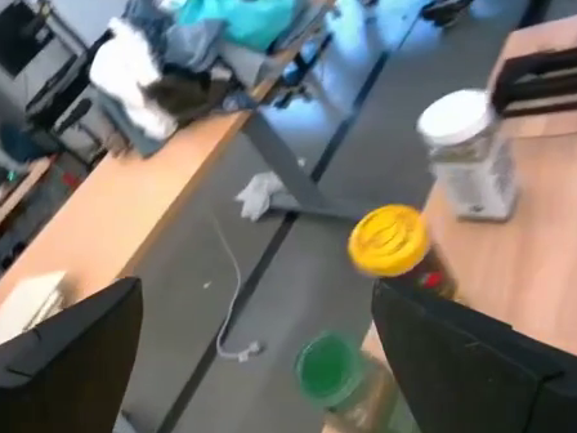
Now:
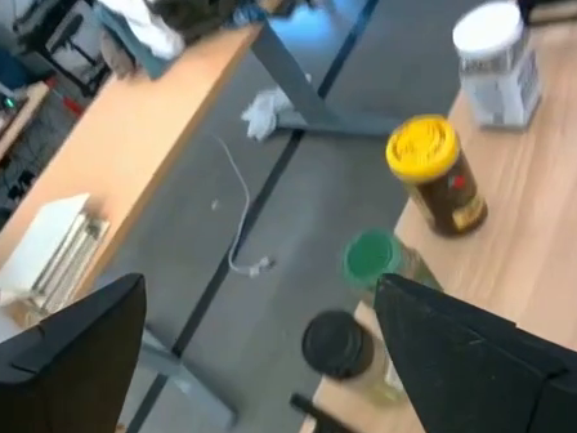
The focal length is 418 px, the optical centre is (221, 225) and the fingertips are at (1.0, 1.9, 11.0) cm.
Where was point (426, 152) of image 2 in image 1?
[391, 245]
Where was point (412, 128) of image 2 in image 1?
[376, 219]
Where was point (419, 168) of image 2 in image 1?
[383, 261]
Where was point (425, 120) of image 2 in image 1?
[392, 211]
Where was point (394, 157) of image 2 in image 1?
[357, 249]
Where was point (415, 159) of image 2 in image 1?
[378, 252]
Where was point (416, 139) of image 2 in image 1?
[380, 231]
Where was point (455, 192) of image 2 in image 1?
[429, 288]
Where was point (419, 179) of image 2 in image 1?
[383, 273]
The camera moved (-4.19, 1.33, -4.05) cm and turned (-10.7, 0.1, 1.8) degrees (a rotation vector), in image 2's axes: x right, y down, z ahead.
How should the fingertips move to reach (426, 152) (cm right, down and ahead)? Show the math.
In image 1: (391, 245)
Lens distortion: small
With the camera's turn undone = (391, 245) rotated by (10.7, -0.1, -1.8) degrees = (391, 161)
Shift in x = 391 - 426 = -35 px
Pixels from centre = 391 - 221 = 170 px
Depth = (focal length · move right - pixels from centre · move ahead) / shift = (418 · (-4.19) - 170 · (-4.05)) / (-35) = (-1751.42 - (-688.5)) / (-35) = -1062.92 / (-35) = 30.4 cm
Right of the camera ≈ 15.1 cm
Down from the camera ≈ -5.3 cm
From the fingertips = (right, down, depth) - fingertips = (15.1, -5.3, 30.4) - (1.0, 1.9, 11.0) = (14.1, -7.2, 19.4) cm
Would the fingertips close on that exact spot? no
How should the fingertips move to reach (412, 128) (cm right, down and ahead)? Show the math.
In image 1: (376, 219)
Lens distortion: small
With the camera's turn undone = (376, 219) rotated by (10.7, -0.1, -1.8) degrees = (377, 135)
Shift in x = 377 - 412 = -35 px
Pixels from centre = 377 - 221 = 156 px
Depth = (focal length · move right - pixels from centre · move ahead) / shift = (418 · (-4.19) - 156 · (-4.05)) / (-35) = (-1751.42 - (-631.8)) / (-35) = -1119.62 / (-35) = 32.0 cm
Right of the camera ≈ 14.8 cm
Down from the camera ≈ -7.5 cm
From the fingertips = (right, down, depth) - fingertips = (14.8, -7.5, 32.0) - (1.0, 1.9, 11.0) = (13.8, -9.4, 21.0) cm
Would the fingertips close on that exact spot? no
